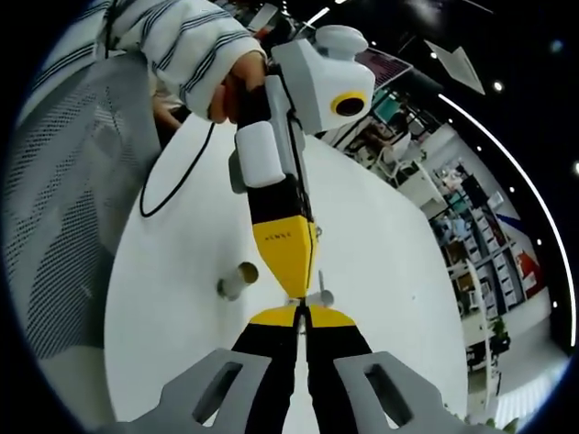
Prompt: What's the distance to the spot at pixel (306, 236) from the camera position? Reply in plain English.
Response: The depth of the spot at pixel (306, 236) is 9.1 centimetres.

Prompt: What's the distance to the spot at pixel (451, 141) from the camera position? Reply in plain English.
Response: The depth of the spot at pixel (451, 141) is 375.3 centimetres.

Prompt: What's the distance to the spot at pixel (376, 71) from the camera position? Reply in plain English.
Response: The depth of the spot at pixel (376, 71) is 51.4 centimetres.

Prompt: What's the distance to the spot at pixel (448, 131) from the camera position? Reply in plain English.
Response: The depth of the spot at pixel (448, 131) is 377.9 centimetres.

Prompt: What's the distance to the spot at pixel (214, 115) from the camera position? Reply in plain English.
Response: The depth of the spot at pixel (214, 115) is 12.4 centimetres.

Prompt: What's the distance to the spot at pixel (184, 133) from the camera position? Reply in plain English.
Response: The depth of the spot at pixel (184, 133) is 28.1 centimetres.

